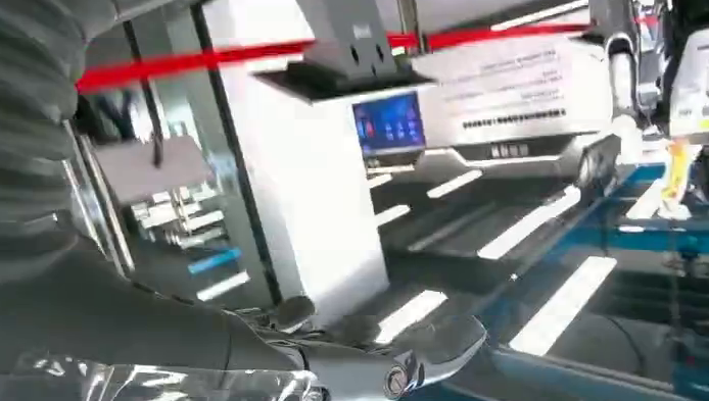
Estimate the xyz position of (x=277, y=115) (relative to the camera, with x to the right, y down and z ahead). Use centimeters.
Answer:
(-56.4, -62.1, 330.9)

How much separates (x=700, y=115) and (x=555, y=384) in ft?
4.76

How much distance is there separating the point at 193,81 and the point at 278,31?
85.2cm

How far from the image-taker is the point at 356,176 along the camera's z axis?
12.485 feet

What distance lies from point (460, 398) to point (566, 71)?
490.6 cm

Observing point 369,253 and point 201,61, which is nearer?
point 201,61

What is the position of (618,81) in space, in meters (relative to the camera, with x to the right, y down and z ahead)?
(0.982, -0.444, 1.620)

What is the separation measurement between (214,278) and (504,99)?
465.1cm

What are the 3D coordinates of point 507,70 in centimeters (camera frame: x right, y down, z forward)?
(212.0, -179.4, 612.6)

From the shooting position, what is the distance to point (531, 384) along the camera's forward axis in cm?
232.6

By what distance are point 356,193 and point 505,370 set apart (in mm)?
1902

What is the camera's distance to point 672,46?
4.892 feet

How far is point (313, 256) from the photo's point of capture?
3.50 m

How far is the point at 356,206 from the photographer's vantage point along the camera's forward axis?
3.80 m

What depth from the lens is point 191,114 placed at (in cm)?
384.6

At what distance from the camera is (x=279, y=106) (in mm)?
3319

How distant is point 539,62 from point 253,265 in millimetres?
4571

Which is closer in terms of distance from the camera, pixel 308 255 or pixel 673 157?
pixel 673 157

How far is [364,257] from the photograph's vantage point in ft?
12.64

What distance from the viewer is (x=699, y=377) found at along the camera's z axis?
158.2 centimetres

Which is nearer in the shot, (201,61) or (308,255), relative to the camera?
(201,61)
